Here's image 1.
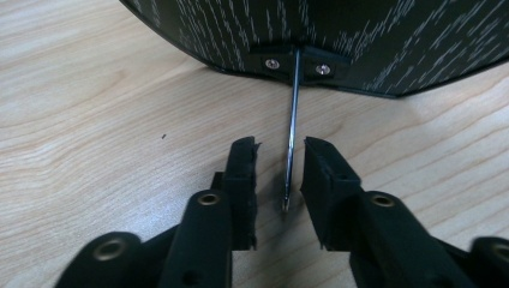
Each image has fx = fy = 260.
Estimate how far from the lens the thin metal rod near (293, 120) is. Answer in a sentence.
Along the camera's viewing axis, the thin metal rod near (293, 120) is 12.5 centimetres out.
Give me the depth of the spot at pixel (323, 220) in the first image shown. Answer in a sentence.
The camera is separated from the spot at pixel (323, 220) in the first image shown by 7.7 centimetres.
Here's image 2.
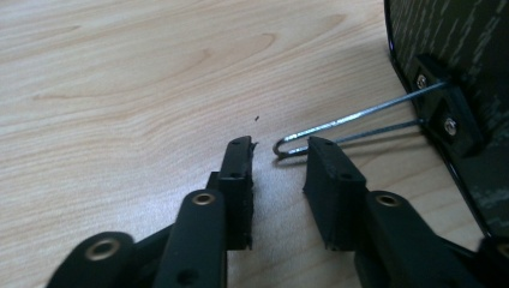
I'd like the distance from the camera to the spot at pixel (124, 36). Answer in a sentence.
The camera sees the spot at pixel (124, 36) at a depth of 16.3 centimetres.
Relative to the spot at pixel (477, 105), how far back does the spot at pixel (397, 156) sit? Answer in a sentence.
The depth gap between the spot at pixel (477, 105) and the farther spot at pixel (397, 156) is 4.0 centimetres.
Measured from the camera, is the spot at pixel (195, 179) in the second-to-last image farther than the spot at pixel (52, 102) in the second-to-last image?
No
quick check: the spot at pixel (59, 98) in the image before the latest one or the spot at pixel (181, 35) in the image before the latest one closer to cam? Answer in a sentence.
Between the spot at pixel (59, 98) in the image before the latest one and the spot at pixel (181, 35) in the image before the latest one, the one more in the foreground is the spot at pixel (181, 35) in the image before the latest one.
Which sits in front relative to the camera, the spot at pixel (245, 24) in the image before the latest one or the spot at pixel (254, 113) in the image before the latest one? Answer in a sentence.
Between the spot at pixel (245, 24) in the image before the latest one and the spot at pixel (254, 113) in the image before the latest one, the lens is nearest to the spot at pixel (245, 24) in the image before the latest one.
